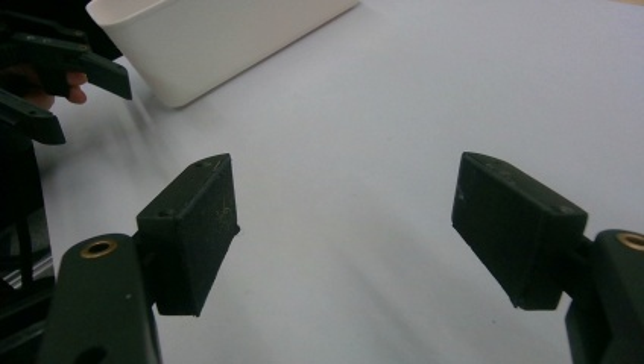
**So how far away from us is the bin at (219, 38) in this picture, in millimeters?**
317 mm, roughly.

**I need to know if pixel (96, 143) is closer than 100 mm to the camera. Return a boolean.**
false

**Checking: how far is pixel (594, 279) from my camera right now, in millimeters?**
Around 64 mm.

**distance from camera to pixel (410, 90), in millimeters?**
Pixel (410, 90) sits about 279 mm away.

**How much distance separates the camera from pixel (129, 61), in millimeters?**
About 292 mm.

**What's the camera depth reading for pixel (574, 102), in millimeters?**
Pixel (574, 102) sits about 230 mm away.

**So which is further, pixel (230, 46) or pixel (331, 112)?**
Pixel (230, 46) is farther.

